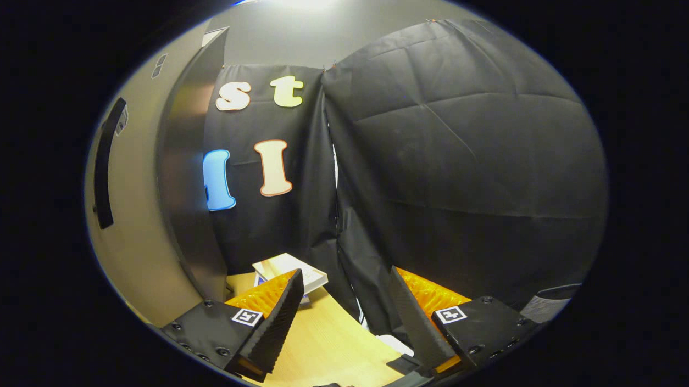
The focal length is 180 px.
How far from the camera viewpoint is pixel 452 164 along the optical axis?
40.3 cm

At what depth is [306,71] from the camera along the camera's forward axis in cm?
81.9

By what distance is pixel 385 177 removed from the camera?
0.609 m

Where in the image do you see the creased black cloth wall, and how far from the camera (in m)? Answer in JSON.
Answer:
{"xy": [460, 162], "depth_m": 0.384}

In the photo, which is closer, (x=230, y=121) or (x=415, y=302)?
(x=415, y=302)

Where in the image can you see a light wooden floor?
(328, 348)

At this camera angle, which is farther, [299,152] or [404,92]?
[299,152]

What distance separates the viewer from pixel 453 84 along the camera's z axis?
1.110ft

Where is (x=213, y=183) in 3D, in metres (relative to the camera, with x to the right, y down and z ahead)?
(-0.521, -0.052, 0.552)

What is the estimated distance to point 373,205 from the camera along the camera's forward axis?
0.683m

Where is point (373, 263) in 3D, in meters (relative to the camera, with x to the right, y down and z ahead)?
(0.134, 0.363, 0.731)

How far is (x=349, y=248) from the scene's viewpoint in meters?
0.799

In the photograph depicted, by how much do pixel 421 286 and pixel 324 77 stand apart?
1.174 metres

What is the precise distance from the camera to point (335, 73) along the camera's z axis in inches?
29.94

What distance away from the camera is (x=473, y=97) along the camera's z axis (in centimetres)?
30.6

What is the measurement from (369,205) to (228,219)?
598 mm

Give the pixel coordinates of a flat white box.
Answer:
[306, 275]

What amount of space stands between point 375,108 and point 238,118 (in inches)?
23.73

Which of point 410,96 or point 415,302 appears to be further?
point 410,96

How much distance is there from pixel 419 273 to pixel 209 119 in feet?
3.689
